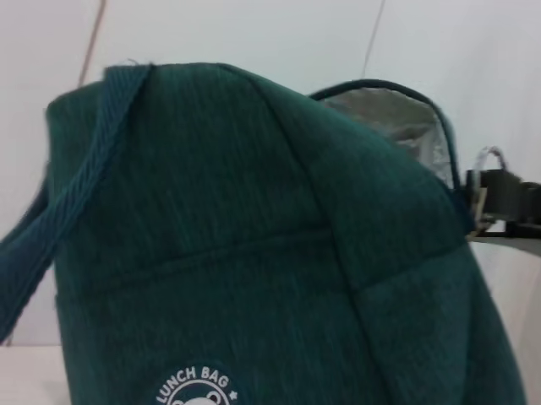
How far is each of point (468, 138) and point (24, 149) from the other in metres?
0.766

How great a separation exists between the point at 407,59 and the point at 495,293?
68.2 centimetres

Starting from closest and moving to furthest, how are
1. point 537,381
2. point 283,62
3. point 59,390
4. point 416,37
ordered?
point 59,390, point 283,62, point 416,37, point 537,381

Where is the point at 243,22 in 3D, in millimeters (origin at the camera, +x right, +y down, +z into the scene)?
(-22, -191, 538)

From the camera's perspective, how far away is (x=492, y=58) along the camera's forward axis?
36.73 inches

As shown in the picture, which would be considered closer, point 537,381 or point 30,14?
point 30,14

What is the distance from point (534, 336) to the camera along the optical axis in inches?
52.71

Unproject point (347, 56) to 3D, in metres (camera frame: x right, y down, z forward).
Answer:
(0.105, -0.190, 0.661)

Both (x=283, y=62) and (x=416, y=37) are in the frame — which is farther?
(x=416, y=37)

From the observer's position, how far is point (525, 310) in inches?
53.82

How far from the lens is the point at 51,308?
460 millimetres

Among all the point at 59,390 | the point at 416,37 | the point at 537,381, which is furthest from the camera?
the point at 537,381

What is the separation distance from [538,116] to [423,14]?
0.539 m

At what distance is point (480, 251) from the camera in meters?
1.077

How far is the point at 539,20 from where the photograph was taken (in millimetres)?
1048

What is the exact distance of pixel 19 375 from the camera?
392 millimetres

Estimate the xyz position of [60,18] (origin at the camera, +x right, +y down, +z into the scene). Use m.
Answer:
(-0.163, -0.149, 0.414)

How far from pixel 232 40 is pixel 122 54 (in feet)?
0.412

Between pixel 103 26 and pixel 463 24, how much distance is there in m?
0.625

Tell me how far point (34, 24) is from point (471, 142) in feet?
2.533

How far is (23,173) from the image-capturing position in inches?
16.42

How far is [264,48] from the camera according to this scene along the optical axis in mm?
563

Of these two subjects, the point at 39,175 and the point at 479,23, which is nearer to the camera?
the point at 39,175
